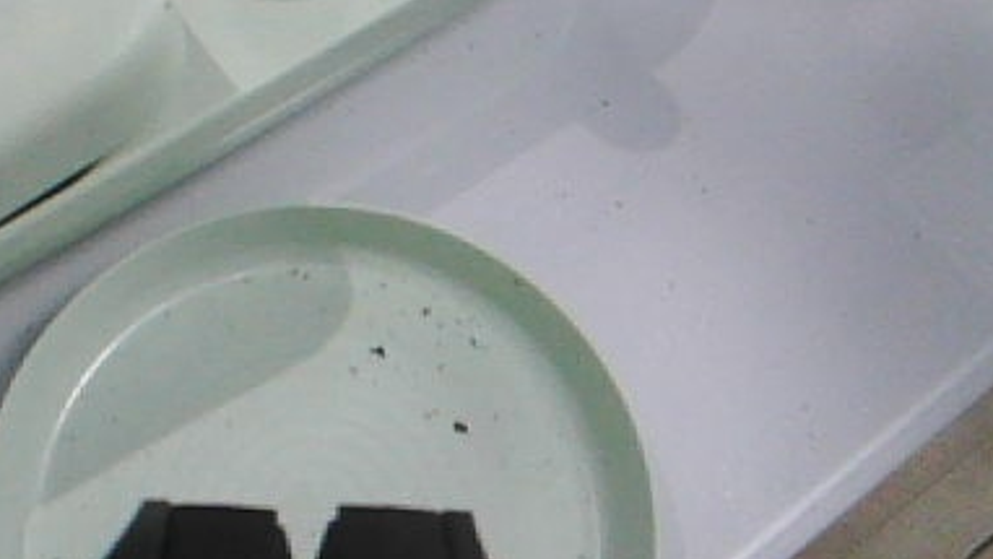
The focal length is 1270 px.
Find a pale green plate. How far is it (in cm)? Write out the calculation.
Pixel: (297, 360)
Edges: (1, 410), (649, 487)
Apparent size = sqrt((649 - 1)^2 + (487 - 410)^2) = 653 px
Physical size ≈ 18.2 cm
Distance = focal length * physical size / apparent size = 1270 * 18.2 / 653 = 35.4 cm
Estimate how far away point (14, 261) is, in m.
0.347
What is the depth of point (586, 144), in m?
0.416
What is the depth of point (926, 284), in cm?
40.5
